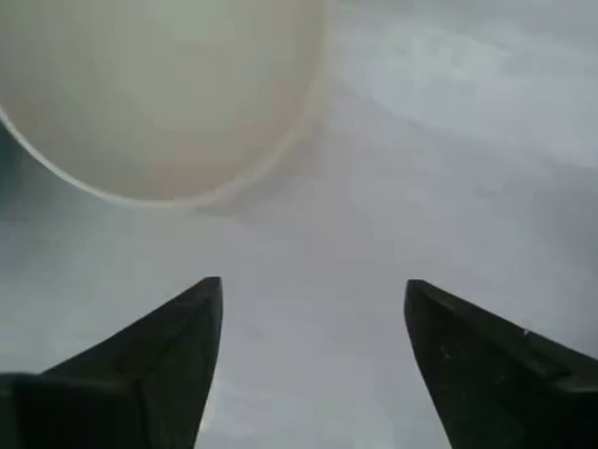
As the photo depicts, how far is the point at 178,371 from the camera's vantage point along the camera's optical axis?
74 millimetres

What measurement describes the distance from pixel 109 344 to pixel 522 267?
0.279 meters

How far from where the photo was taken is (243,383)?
0.292 meters

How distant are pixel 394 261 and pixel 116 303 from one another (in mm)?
193

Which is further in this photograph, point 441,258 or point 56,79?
point 441,258

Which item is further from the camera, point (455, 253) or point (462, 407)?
point (455, 253)

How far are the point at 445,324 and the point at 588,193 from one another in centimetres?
24.1

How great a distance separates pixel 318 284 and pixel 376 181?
0.258 feet

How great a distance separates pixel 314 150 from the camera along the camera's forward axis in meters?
0.254

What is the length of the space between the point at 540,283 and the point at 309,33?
22.6 cm

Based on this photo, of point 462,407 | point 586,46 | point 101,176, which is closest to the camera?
point 462,407

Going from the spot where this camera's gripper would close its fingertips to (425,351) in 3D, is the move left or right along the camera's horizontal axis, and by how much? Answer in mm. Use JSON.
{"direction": "right", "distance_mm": 25}

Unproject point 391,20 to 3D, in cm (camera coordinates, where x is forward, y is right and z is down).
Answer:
(23.8, 5.4, -11.8)

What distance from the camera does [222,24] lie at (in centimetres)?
21.6

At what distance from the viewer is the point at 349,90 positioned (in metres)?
0.246

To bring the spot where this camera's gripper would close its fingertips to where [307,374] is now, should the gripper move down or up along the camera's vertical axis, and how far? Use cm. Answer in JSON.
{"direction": "down", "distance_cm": 8.9}

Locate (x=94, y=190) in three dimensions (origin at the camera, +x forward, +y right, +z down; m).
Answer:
(0.185, -0.096, -0.016)

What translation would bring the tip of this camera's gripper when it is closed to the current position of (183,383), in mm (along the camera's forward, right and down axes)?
(-32, -28, 12)

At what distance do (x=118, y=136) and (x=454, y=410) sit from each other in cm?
20.2

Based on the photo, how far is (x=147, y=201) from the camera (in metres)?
0.185

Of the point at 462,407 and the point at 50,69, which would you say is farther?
the point at 50,69

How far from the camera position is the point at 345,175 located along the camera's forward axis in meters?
0.258

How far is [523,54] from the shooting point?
0.245 meters

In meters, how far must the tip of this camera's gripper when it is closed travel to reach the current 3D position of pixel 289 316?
0.176

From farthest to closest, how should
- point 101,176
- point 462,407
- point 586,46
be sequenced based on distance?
point 586,46, point 101,176, point 462,407

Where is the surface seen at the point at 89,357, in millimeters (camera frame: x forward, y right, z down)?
(63, -34, 21)

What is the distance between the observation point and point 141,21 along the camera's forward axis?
21.9 cm
